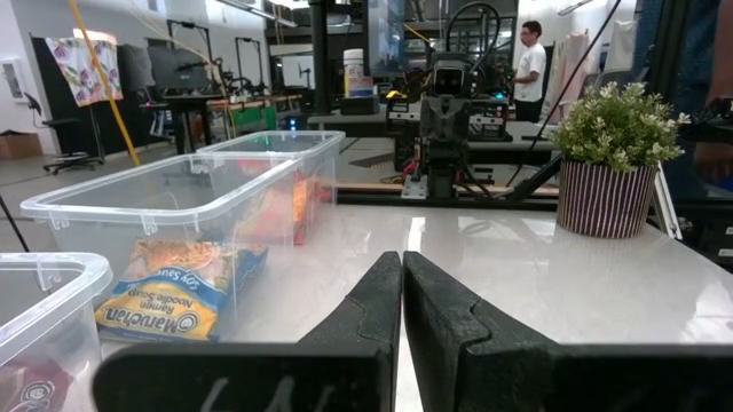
> The spot at pixel <78, 160> nearer to the lens than the spot at pixel <623, 323>?
No
> How far is the spot at pixel <259, 205> located from the spot at pixel <623, 323> (cm)?
40.1 cm
> Depth-wise, which is further back, the spot at pixel <259, 205> or the spot at pixel <156, 142>?
The spot at pixel <156, 142>
> Where along the depth axis is the spot at pixel <560, 212>, counting from the camera (cm)?
62.9 cm
> I want the one farther from the camera, the spot at pixel <237, 105> or the spot at pixel <412, 124>.
The spot at pixel <237, 105>
> Any idea how far the spot at pixel <412, 124> is from the spot at pixel <156, 142> (cm)?
425.8 cm
